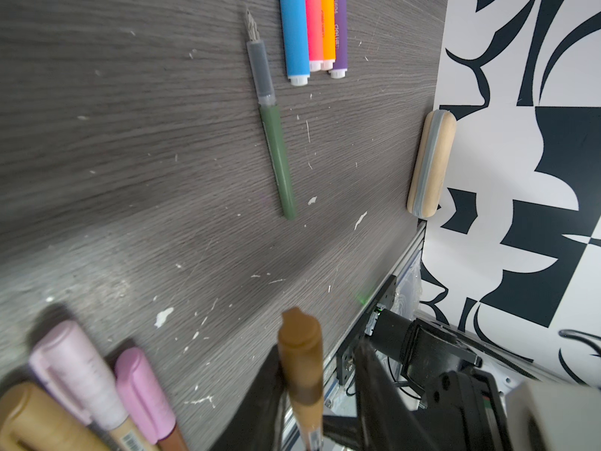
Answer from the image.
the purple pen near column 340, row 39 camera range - 18 centimetres
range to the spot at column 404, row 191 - 43 centimetres
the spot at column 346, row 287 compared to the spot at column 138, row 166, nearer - The spot at column 138, row 166
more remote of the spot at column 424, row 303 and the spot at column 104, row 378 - The spot at column 424, row 303
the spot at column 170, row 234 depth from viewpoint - 14 centimetres
